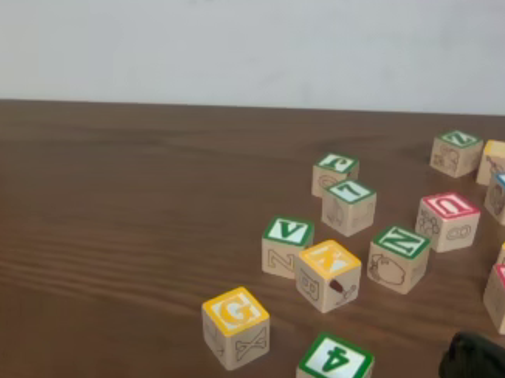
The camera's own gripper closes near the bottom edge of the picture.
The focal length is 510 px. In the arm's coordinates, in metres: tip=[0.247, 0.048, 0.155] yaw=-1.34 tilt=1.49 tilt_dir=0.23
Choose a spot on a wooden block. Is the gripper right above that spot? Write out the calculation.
Wooden block: at (336, 363)
Spot straight below the gripper: below the picture
Error right in the picture ~ 0.068 m
Error up in the picture ~ 0.108 m
Picture right, in the arm's axes = (cos(yaw), sin(yaw)) = (cos(-1.34), sin(-1.34)) = (0.229, -0.973)
Picture up, in the arm's axes = (-sin(yaw), cos(yaw)) = (0.973, 0.229)
Move = error right * picture right + error up * picture up = 0.068 * (0.229, -0.973) + 0.108 * (0.973, 0.229) = (0.121, -0.041) m
Goal = tip + move = (0.247, 0.048) + (0.121, -0.041) = (0.368, 0.007) m
Length of the move = sqrt(0.121**2 + (-0.041)**2) = 0.128 m
Lined up (within 0.02 m)? 0.128 >= 0.02, so no
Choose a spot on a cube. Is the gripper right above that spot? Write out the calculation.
Cube: at (234, 313)
Spot straight below the gripper: below the picture
Error right in the picture ~ 0.018 m
Error up in the picture ~ 0.147 m
Picture right, in the arm's axes = (cos(yaw), sin(yaw)) = (cos(-1.34), sin(-1.34)) = (0.229, -0.973)
Picture up, in the arm's axes = (-sin(yaw), cos(yaw)) = (0.973, 0.229)
Move = error right * picture right + error up * picture up = 0.018 * (0.229, -0.973) + 0.147 * (0.973, 0.229) = (0.147, 0.016) m
Goal = tip + move = (0.247, 0.048) + (0.147, 0.016) = (0.394, 0.064) m
Length of the move = sqrt(0.147**2 + 0.016**2) = 0.148 m
Lined up (within 0.02 m)? 0.148 >= 0.02, so no
